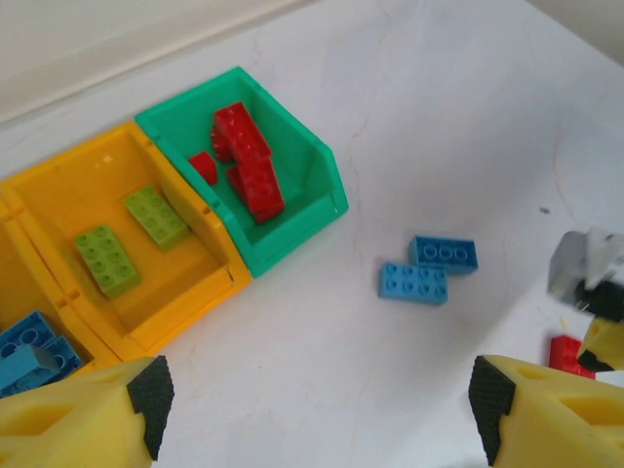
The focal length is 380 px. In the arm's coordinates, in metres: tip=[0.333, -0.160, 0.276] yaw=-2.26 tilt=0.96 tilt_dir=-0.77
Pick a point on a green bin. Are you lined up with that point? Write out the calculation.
Green bin: pixel (317, 180)
Going straight down, the gripper lands at: (286, 425)
Gap right in the picture ≈ 0.023 m
Gap up in the picture ≈ 0.219 m
Picture right, in the arm's axes = (cos(yaw), sin(yaw)) = (cos(-2.26), sin(-2.26)) = (-0.636, -0.772)
Picture up, in the arm's axes = (-sin(yaw), cos(yaw)) = (0.772, -0.636)
Move = gap right · picture right + gap up · picture up = 0.023 · (-0.636, -0.772) + 0.219 · (0.772, -0.636) = (0.154, -0.157) m
Goal = tip + move = (0.333, -0.160) + (0.154, -0.157) = (0.487, -0.317) m
Length of the move = √(0.154² + (-0.157)²) = 0.220 m
Lined up (within 0.02 m)? 0.220 ≥ 0.02, so no
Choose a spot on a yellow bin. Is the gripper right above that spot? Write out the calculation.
Yellow bin: pixel (68, 199)
Going straight down, the gripper lands at: (286, 425)
Gap right in the picture ≈ -0.207 m
Gap up in the picture ≈ 0.184 m
Picture right, in the arm's axes = (cos(yaw), sin(yaw)) = (cos(-2.26), sin(-2.26)) = (-0.636, -0.772)
Picture up, in the arm's axes = (-sin(yaw), cos(yaw)) = (0.772, -0.636)
Move = gap right · picture right + gap up · picture up = -0.207 · (-0.636, -0.772) + 0.184 · (0.772, -0.636) = (0.274, 0.043) m
Goal = tip + move = (0.333, -0.160) + (0.274, 0.043) = (0.607, -0.117) m
Length of the move = √(0.274² + 0.043²) = 0.277 m
Lined up (within 0.02 m)? 0.277 ≥ 0.02, so no
